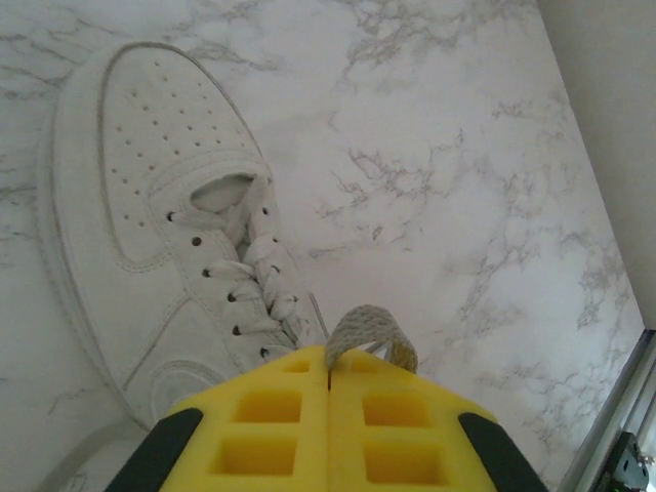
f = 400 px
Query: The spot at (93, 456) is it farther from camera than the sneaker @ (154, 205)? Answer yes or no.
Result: Yes
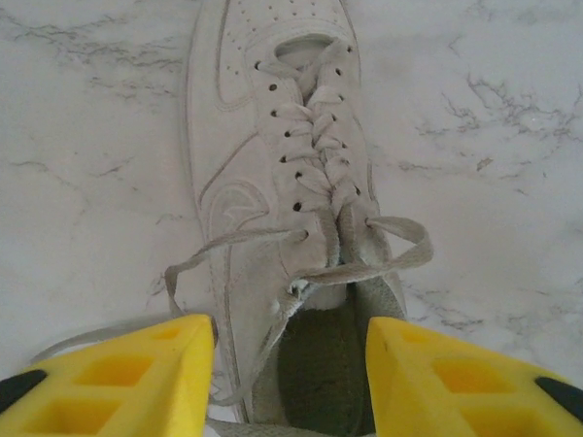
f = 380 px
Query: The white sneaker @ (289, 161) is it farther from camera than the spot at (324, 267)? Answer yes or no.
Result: Yes
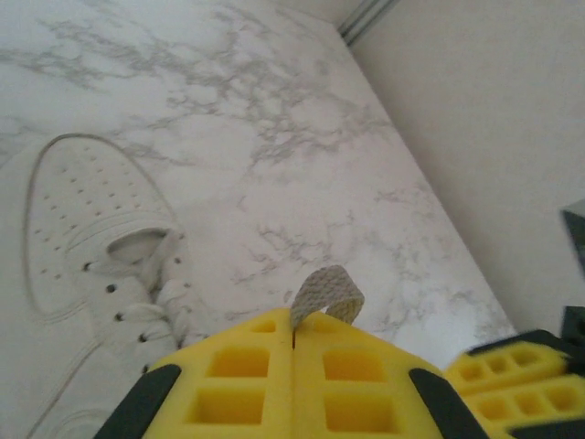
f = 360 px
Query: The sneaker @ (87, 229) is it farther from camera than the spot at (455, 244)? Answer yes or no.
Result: No
